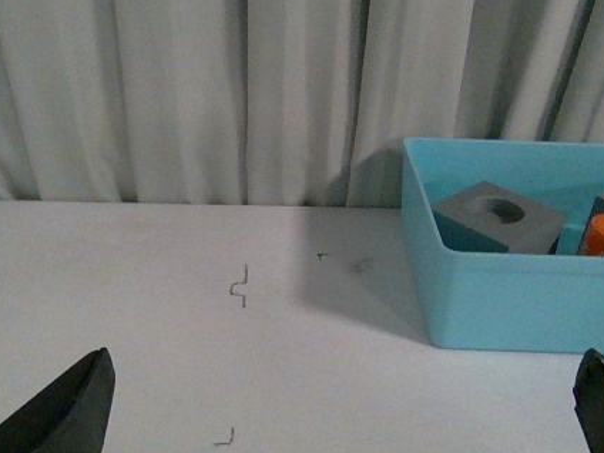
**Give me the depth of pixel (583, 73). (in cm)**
61.0 cm.

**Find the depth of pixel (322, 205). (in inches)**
27.4 in.

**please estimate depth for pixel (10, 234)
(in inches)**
24.5 in.

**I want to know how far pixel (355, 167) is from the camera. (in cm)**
65.9 cm.

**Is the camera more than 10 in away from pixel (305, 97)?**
Yep.

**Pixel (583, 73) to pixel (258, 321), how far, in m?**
0.428 m.

